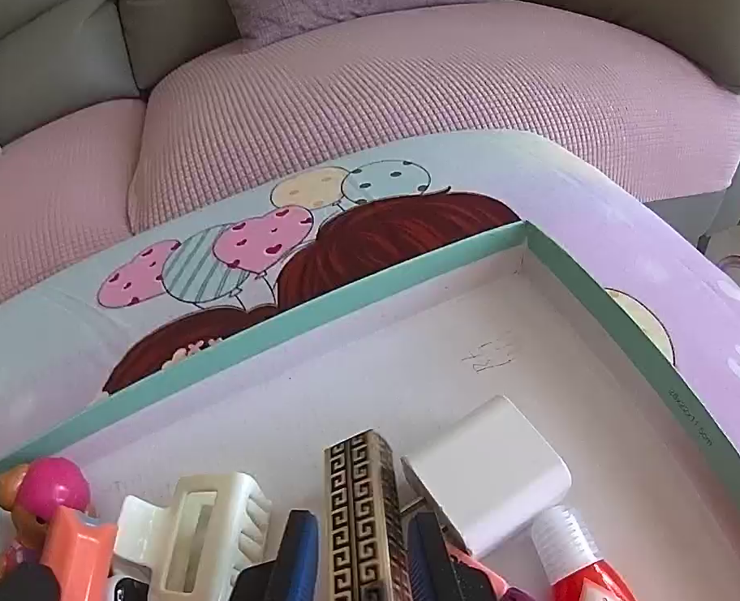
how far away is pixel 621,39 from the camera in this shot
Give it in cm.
approximately 57.0cm
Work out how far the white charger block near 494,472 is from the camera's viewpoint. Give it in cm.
approximately 14.6cm
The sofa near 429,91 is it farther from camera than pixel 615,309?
yes
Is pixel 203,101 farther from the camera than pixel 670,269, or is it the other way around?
pixel 203,101
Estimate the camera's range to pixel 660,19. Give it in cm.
approximately 57.5cm
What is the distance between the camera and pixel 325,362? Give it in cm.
approximately 21.5cm
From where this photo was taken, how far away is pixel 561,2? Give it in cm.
approximately 72.4cm
